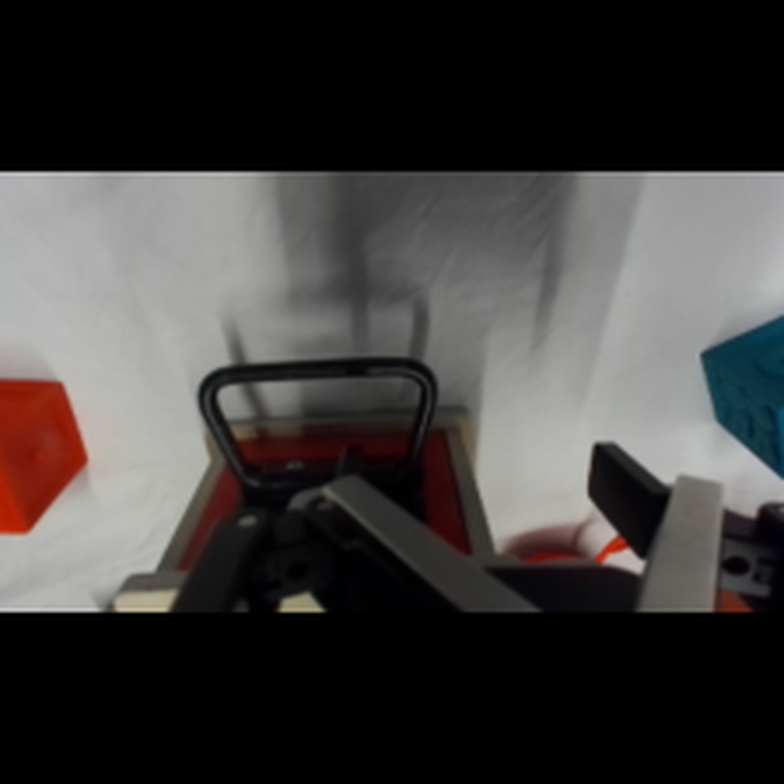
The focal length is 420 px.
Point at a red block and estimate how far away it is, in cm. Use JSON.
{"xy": [43, 449], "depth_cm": 22.1}
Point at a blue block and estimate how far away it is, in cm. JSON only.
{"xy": [743, 372], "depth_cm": 21.9}
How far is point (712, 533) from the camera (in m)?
0.087
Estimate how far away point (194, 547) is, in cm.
17.6
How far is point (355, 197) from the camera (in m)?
0.190
